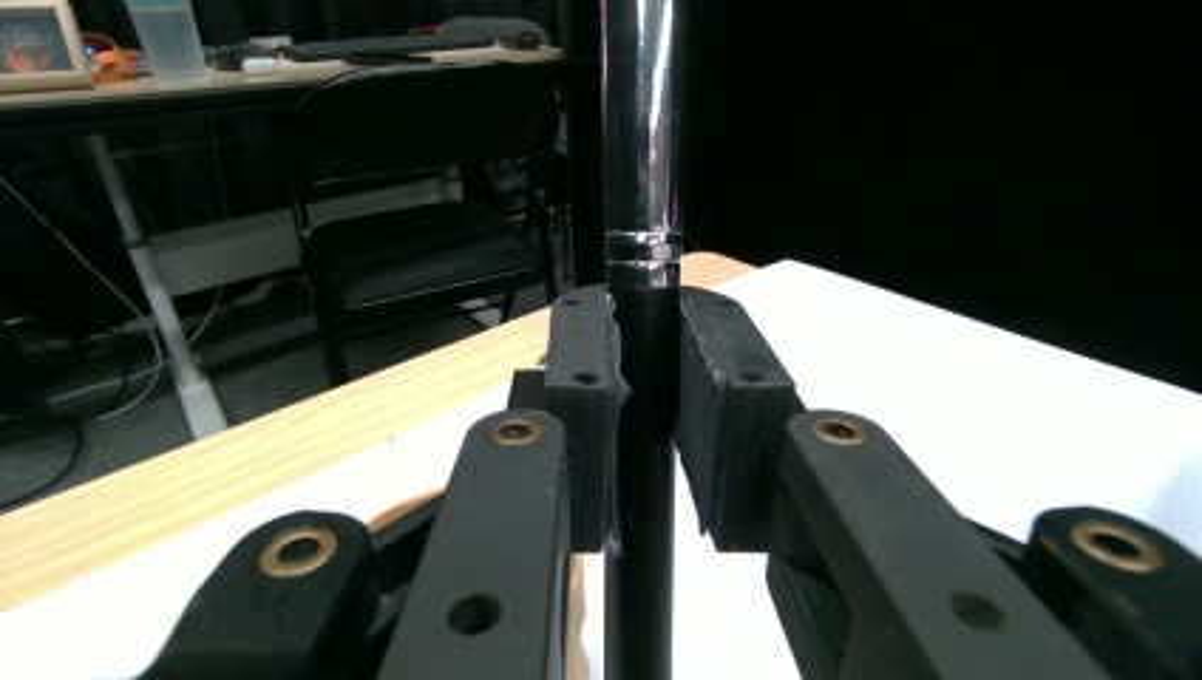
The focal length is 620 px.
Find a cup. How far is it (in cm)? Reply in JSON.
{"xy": [168, 35], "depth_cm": 90.5}
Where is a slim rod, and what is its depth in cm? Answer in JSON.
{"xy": [644, 636], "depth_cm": 9.6}
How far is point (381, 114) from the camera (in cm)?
91.2
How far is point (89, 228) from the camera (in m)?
1.379
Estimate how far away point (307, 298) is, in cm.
185.3
